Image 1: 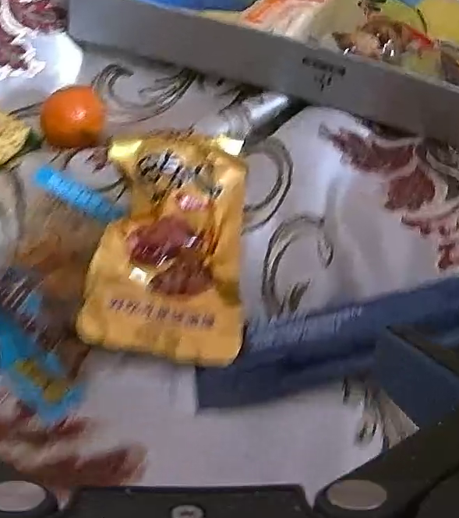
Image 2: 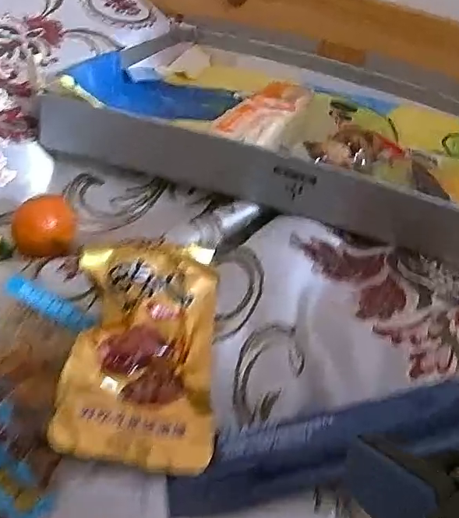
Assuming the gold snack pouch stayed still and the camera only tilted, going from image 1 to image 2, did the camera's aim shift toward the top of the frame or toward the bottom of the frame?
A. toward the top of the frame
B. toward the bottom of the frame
A. toward the top of the frame
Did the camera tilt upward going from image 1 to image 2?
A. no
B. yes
B. yes
